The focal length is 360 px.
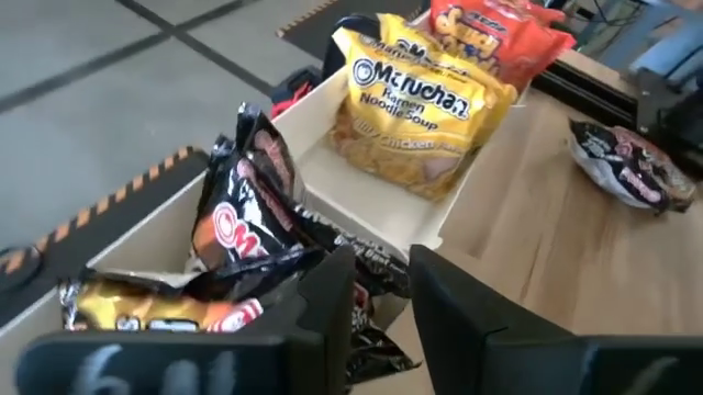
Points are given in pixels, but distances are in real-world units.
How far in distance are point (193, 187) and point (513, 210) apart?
301 millimetres

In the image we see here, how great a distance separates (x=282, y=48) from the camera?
1.81 meters

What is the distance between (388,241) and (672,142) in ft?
1.60

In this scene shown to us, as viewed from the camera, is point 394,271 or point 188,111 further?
point 188,111

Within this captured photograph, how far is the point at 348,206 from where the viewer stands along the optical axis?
30.9 centimetres

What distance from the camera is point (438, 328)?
0.08 meters

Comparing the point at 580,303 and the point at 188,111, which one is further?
the point at 188,111

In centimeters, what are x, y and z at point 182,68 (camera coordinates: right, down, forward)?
(-75.9, -58.6, 157.0)

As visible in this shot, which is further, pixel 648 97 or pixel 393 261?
pixel 648 97

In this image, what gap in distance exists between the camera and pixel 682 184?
1.236ft

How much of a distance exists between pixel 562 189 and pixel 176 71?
1.63 meters

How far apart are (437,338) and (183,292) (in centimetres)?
11.2

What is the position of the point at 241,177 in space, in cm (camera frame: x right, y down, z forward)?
(-5.5, -1.1, 17.3)

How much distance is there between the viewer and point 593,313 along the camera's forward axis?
0.31 metres

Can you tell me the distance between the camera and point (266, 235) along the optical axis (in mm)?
166

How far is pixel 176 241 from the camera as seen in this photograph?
202 millimetres

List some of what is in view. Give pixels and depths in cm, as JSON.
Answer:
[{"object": "dark-packet bin", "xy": [301, 233], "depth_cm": 16.8}]

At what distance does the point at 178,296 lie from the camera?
5.63 inches
